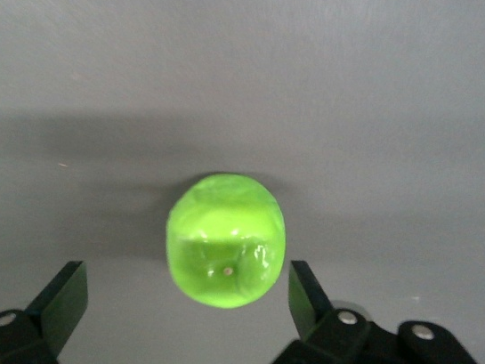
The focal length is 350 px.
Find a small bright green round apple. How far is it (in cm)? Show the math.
Position in the image: (225, 243)
Edges: (166, 240), (285, 240)
Apparent size = 285 − 166 = 119 px
True size ≈ 6.4 cm
Depth = focal length × true size / apparent size = 350 × 6.4 / 119 = 18.8 cm
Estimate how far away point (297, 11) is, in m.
0.214
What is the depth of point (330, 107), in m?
0.230
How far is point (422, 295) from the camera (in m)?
0.270
